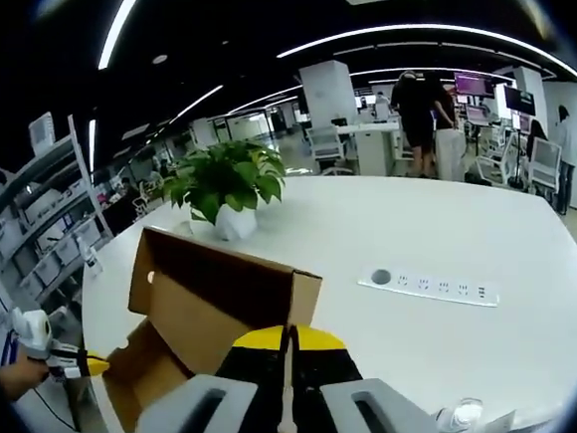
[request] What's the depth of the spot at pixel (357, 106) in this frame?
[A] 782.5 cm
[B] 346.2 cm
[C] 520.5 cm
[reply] C
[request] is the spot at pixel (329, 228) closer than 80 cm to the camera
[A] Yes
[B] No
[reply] A
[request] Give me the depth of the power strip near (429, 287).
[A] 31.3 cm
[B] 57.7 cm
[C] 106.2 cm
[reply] A
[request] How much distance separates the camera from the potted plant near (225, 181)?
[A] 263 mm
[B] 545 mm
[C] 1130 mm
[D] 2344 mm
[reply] B
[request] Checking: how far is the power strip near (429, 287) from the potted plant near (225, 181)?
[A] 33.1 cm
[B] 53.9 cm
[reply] B
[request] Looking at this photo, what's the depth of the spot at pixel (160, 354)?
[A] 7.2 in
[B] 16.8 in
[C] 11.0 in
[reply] C
